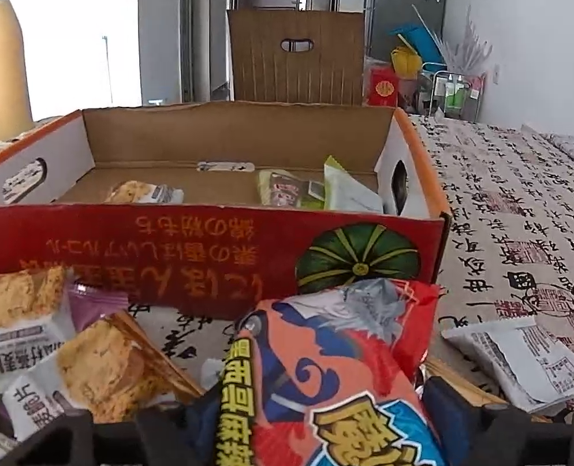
depth of the point at (304,1): 4252mm.
measured depth of the box seen at (194,249): 206mm.
viewer distance to the red-and-blue packet seen at (332,388): 119mm.
the point at (342,157) depth (from camera): 409mm.
the red-and-blue packet seen at (332,388) → the box seen at (194,249) length: 111mm.
the point at (182,280) distance from viewpoint: 218mm.
